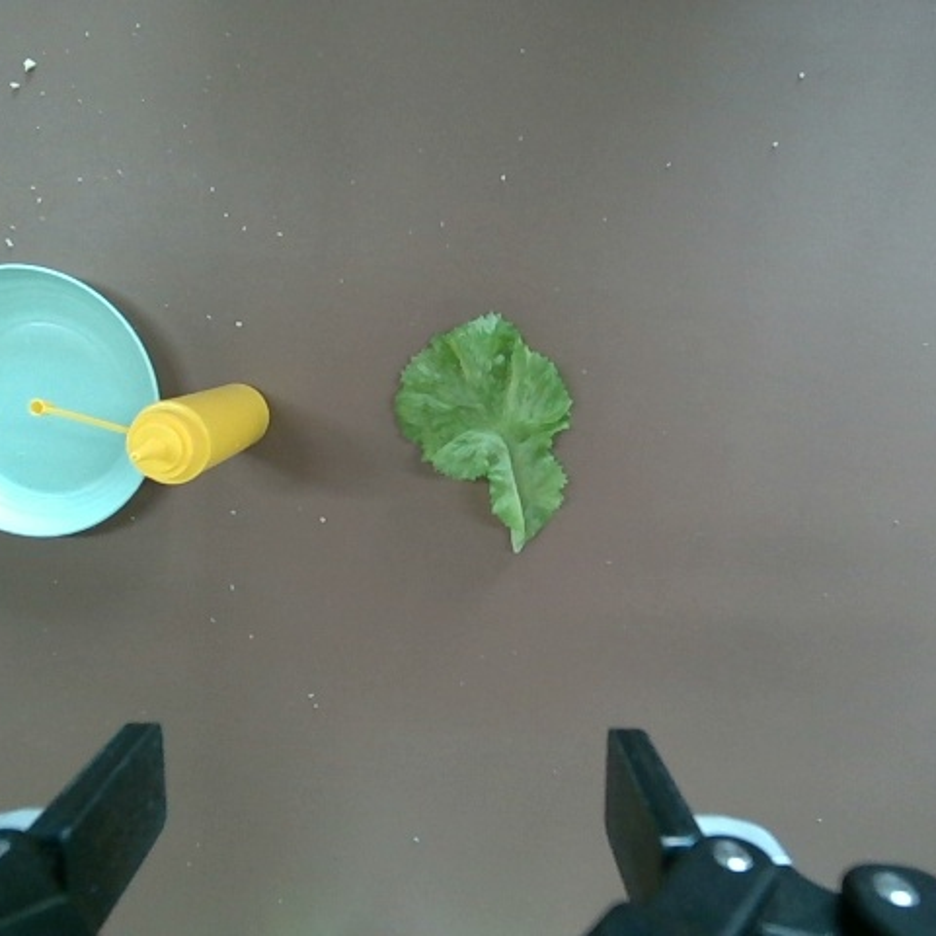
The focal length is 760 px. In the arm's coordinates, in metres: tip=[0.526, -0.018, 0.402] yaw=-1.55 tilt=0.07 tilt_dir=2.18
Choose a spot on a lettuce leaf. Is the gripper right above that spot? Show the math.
Lettuce leaf: at (482, 400)
Where the gripper would land: (453, 473)
Error right in the picture: about 0.021 m
Error up in the picture: about 0.051 m
Picture right, in the arm's axes = (cos(yaw), sin(yaw)) = (cos(-1.55), sin(-1.55)) = (0.021, -1.000)
Picture up, in the arm's axes = (-sin(yaw), cos(yaw)) = (1.000, 0.021)
Move = error right * picture right + error up * picture up = 0.021 * (0.021, -1.000) + 0.051 * (1.000, 0.021) = (0.051, -0.020) m
Target = tip + move = (0.526, -0.018) + (0.051, -0.020) = (0.577, -0.038) m
Length of the move = sqrt(0.051^2 + (-0.020)^2) = 0.055 m
Lined up (within 0.02 m)? 0.055 >= 0.02, so no
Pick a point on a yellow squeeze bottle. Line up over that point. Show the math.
Yellow squeeze bottle: at (184, 437)
Where the gripper would land: (453, 473)
Error right in the picture: about -0.144 m
Error up in the picture: about 0.039 m
Picture right, in the arm's axes = (cos(yaw), sin(yaw)) = (cos(-1.55), sin(-1.55)) = (0.021, -1.000)
Picture up, in the arm's axes = (-sin(yaw), cos(yaw)) = (1.000, 0.021)
Move = error right * picture right + error up * picture up = -0.144 * (0.021, -1.000) + 0.039 * (1.000, 0.021) = (0.036, 0.145) m
Target = tip + move = (0.526, -0.018) + (0.036, 0.145) = (0.562, 0.127) m
Length of the move = sqrt(0.036^2 + 0.145^2) = 0.149 m
Lined up already (within 0.02 m)? 0.149 >= 0.02, so no
